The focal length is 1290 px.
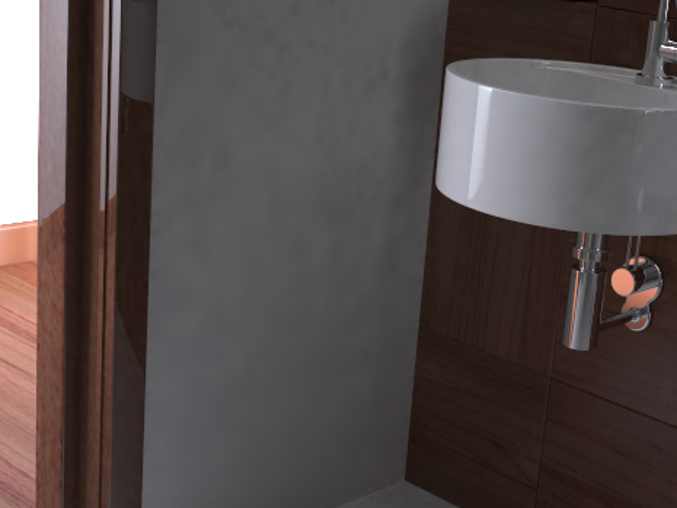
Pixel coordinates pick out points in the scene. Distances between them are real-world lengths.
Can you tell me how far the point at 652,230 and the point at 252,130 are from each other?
2.19 ft

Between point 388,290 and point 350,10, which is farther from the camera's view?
point 388,290

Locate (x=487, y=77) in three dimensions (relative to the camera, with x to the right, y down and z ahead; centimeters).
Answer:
(22, -27, 193)

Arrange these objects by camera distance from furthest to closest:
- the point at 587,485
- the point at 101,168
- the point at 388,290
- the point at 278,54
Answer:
the point at 388,290, the point at 587,485, the point at 278,54, the point at 101,168

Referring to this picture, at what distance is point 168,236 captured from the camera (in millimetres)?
1951

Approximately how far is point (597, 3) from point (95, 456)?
1057 millimetres

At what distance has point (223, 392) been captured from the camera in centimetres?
211

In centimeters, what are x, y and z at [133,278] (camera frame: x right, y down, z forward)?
(-30, 4, 193)

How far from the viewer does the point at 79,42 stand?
1853 mm

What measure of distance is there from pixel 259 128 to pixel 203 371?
392 millimetres

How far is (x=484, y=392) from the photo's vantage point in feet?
7.59

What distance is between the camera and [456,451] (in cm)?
238

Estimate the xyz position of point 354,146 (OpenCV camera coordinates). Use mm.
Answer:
(28, -180, 2170)

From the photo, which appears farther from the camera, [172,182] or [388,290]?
[388,290]

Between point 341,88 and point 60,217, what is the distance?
1.63 ft

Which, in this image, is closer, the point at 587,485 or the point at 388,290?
the point at 587,485

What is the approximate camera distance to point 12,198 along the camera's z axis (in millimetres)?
3600

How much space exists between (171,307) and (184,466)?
28cm

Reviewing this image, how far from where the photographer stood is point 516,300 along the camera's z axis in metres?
2.23

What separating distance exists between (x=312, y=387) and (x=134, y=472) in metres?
0.37

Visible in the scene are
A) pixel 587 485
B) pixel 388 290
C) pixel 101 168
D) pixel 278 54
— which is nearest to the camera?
pixel 101 168

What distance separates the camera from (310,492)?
2318 millimetres

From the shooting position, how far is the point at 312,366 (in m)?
2.24
